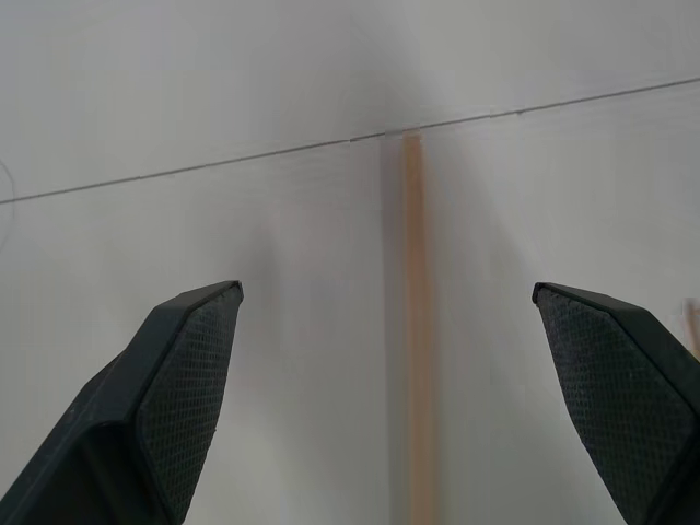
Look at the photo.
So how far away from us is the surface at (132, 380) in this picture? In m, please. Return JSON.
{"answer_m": 0.060}
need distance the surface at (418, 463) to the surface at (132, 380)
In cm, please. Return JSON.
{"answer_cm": 9.5}
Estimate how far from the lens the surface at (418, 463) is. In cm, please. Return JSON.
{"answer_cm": 12.8}
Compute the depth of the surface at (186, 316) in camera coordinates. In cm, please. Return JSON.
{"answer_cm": 7.3}
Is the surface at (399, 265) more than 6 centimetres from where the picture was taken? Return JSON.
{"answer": true}
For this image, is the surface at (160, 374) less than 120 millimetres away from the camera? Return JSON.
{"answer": true}
